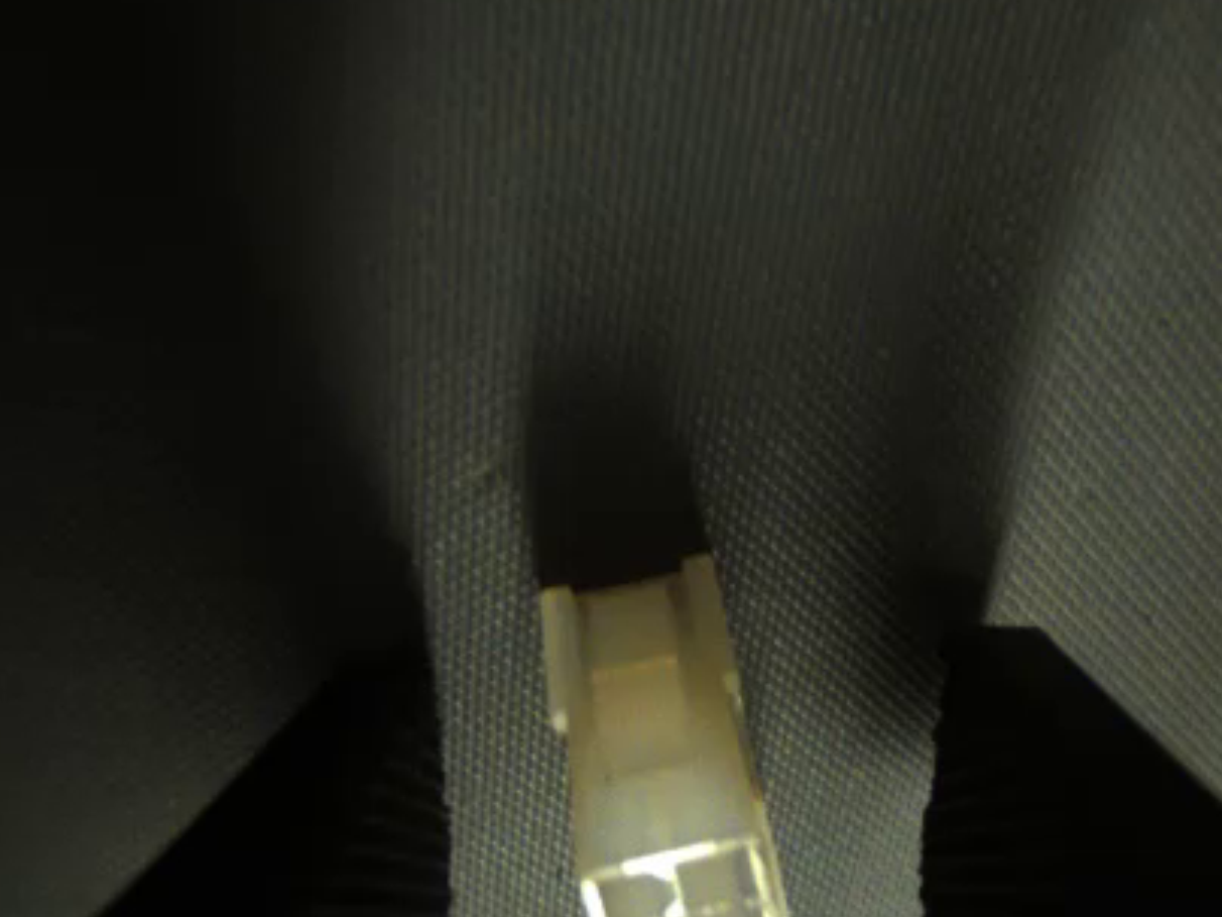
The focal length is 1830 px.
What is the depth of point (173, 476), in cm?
11.8
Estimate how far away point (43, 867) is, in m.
0.13
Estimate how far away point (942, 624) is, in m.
0.14
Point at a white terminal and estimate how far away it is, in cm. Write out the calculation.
Position in the image: (682, 882)
Opposite edges: (577, 863), (766, 823)
Size in the image = √((766 − 577)² + (863 − 823)²) = 193 px
Real size ≈ 1.2 cm
Distance from the camera = focal length × real size / size in the image = 1830 × 1.2 / 193 = 11.4 cm
